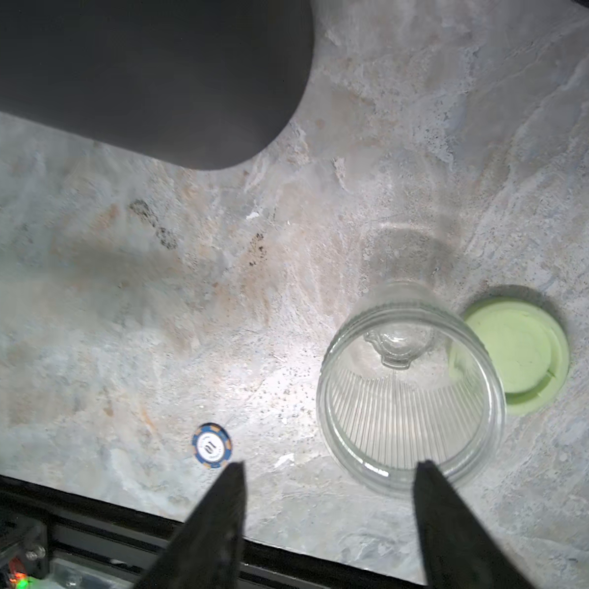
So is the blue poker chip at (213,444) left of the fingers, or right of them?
My answer: left.
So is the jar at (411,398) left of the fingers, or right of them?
My answer: right.
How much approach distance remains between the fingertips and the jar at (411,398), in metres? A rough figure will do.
0.14 m in the pointing direction.
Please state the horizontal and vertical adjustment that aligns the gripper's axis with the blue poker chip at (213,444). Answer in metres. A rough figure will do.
You'd move 0.10 m left and 0.17 m down.
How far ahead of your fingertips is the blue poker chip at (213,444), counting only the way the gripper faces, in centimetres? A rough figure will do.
Looks like 15 cm.
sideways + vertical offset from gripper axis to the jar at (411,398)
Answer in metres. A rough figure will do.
You'd move 0.07 m right and 0.10 m down.
